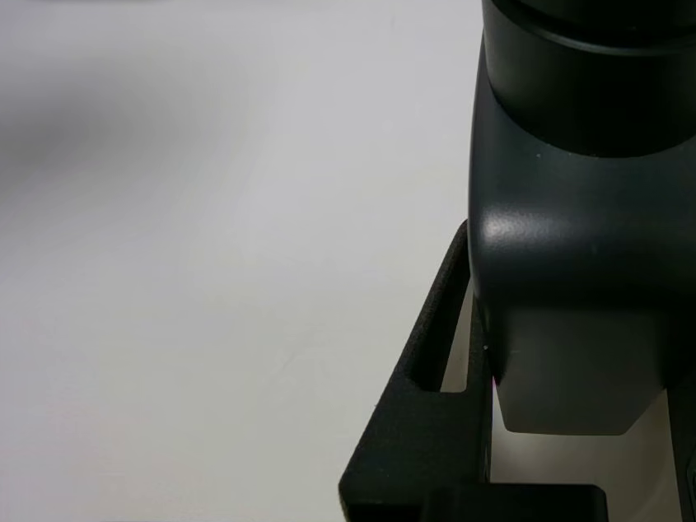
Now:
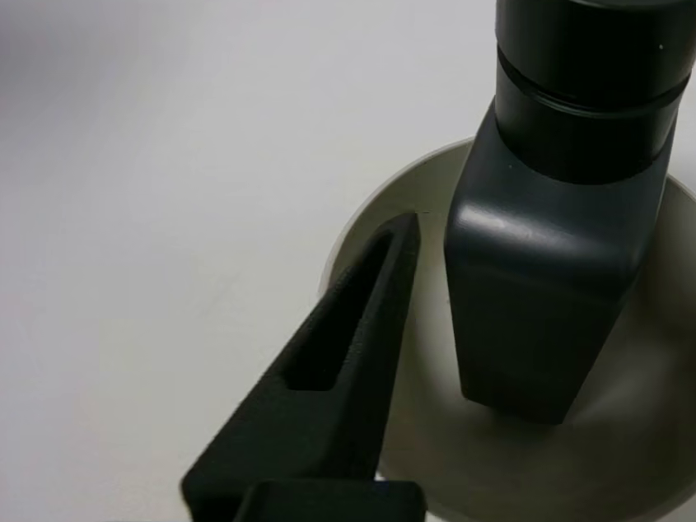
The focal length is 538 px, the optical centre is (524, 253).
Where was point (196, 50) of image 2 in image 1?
[268, 125]
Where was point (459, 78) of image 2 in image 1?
hidden
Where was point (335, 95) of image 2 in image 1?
[387, 170]
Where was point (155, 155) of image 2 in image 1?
[234, 217]
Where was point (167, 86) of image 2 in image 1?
[244, 156]
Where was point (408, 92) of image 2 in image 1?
[449, 170]
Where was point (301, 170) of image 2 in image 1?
[358, 236]
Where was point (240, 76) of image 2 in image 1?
[305, 149]
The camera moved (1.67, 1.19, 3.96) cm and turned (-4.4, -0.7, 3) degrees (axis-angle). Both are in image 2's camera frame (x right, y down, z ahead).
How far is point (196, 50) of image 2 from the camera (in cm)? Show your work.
In image 1: (268, 125)
Lens distortion: small
With the camera's turn undone = (268, 125) rotated by (4.4, 0.7, -3) degrees = (263, 95)
Parallax in x = 263 − 196 = 67 px
Pixels from centre = 263 − 524 = -261 px
Depth = (focal length × move right − pixels from centre × move ahead) ÷ parallax = (538 × 1.67 − (-261) × 3.96) ÷ 67 = (898.46 − (-1033.56)) ÷ 67 = 1932.02 ÷ 67 = 28.8 cm
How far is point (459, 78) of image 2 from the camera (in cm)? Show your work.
In image 1: hidden, so can't triangulate
Estimated depth ≈ 30.0 cm
